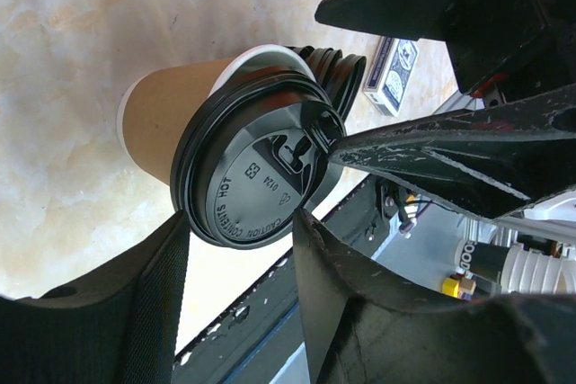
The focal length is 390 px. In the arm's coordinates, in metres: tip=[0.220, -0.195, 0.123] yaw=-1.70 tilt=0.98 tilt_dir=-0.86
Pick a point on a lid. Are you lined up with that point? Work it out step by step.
Lid: at (252, 168)
Going straight down, the gripper lands at: (215, 210)
Error right in the image ≈ 0.014 m
Error up in the image ≈ 0.016 m
Image right, in the arm's axes = (cos(yaw), sin(yaw)) = (cos(-1.70), sin(-1.70)) = (-0.129, -0.992)
Image up, in the arm's axes = (-sin(yaw), cos(yaw)) = (0.992, -0.129)
Move = error right × image right + error up × image up = 0.014 × (-0.129, -0.992) + 0.016 × (0.992, -0.129) = (0.014, -0.016) m
Goal = tip + move = (0.220, -0.195) + (0.014, -0.016) = (0.234, -0.211) m
Distance to move = √(0.014² + (-0.016)²) = 0.021 m
Lined up (within 0.02 m)? 0.021 ≥ 0.02, so no
